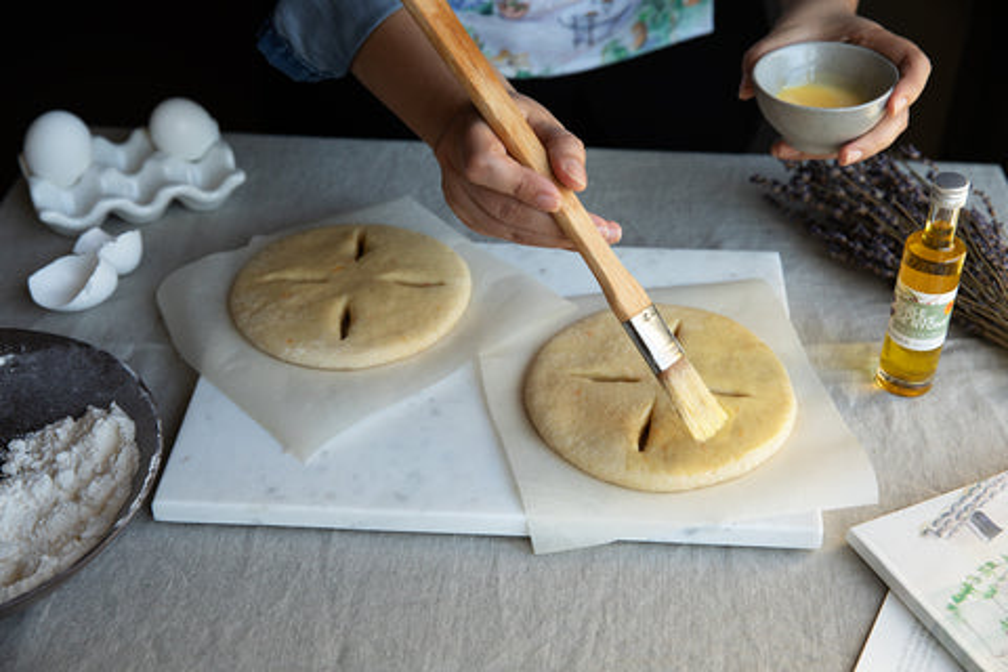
The length of the round dough disc @ (643, 416) is what?
(1) 0.090 metres
(2) 0.046 metres
(3) 0.024 metres
(4) 0.176 metres
=> 4
Test: the white ceramic bowl @ (830, 74) width greater than 0.06 metres?
(1) Yes
(2) No
=> 1
the glass bottle of olive oil @ (925, 292) broader than 0.06 metres
(1) No
(2) Yes
=> 1
Which thing is bigger actually, the parchment paper @ (339, 393) or the glass bottle of olive oil @ (925, 292)?
(1) the glass bottle of olive oil
(2) the parchment paper
=> 2
Estimate the camera's range to the round dough disc @ (643, 416).
(1) 0.935 metres
(2) 0.607 metres
=> 1
How long is it, the white egg holder @ (133, 183)?
(1) 0.359 metres
(2) 0.080 metres
(3) 0.169 metres
=> 3
Camera-to-white ceramic bowl @ (830, 74) range?
(1) 0.975 metres
(2) 2.077 metres
=> 1
Range to the white egg holder @ (133, 183)?
(1) 2.160 metres
(2) 1.164 metres
(3) 0.338 metres
(4) 0.627 metres
=> 2
